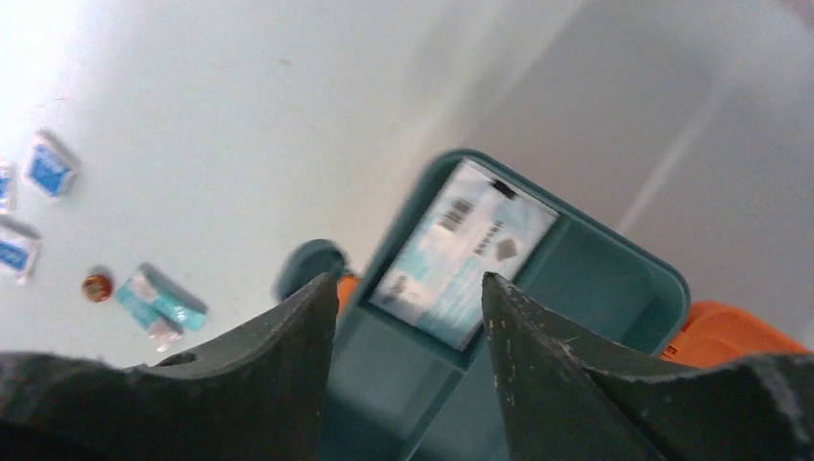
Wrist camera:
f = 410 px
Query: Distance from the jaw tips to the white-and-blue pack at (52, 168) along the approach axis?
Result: approx. 197 mm
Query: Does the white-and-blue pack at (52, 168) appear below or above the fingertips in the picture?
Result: above
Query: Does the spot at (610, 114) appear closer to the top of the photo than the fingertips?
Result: yes
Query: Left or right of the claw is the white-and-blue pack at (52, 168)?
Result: left
